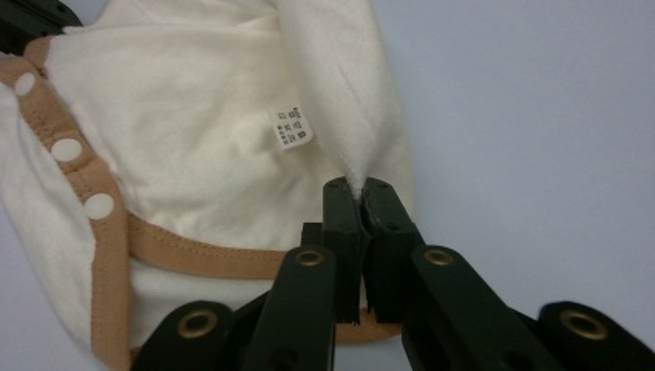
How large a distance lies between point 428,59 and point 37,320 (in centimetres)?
20.3

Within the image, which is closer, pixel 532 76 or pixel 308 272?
pixel 308 272

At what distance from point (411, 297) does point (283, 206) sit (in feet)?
0.186

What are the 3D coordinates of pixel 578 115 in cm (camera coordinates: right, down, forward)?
(13.2, -3.7, 17.4)

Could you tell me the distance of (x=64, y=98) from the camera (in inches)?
4.44

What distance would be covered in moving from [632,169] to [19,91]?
10.09 inches

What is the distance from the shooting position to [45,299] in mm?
112

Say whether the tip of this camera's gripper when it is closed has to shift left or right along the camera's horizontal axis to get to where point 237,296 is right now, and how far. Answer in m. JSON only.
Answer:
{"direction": "left", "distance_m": 0.035}

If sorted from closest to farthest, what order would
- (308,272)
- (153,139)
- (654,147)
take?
(308,272) < (153,139) < (654,147)

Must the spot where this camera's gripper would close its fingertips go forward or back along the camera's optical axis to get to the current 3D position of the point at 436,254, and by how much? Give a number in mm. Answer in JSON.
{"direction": "back", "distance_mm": 38}

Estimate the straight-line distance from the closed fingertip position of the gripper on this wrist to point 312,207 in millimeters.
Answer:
14

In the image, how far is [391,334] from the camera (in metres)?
0.097

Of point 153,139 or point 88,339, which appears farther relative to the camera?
point 153,139

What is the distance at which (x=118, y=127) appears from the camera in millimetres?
108

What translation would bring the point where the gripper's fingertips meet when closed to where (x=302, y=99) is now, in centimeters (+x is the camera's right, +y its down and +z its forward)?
(-1.8, -4.0, 1.1)

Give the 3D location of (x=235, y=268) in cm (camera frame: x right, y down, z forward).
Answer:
(-2.7, 2.4, 9.9)

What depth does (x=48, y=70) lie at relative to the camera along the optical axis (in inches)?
4.61

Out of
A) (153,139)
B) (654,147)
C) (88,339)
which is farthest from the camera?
(654,147)

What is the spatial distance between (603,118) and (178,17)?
0.221m

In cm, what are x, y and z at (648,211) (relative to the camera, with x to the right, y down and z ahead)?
(14.8, 1.1, 15.3)

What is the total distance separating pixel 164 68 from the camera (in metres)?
0.122

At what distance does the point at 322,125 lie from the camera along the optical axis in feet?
0.360

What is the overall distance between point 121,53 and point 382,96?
0.309 ft

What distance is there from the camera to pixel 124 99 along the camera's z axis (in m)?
0.113

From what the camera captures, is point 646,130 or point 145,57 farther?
point 646,130

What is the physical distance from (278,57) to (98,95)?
0.067 m

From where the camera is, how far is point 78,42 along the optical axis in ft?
0.397
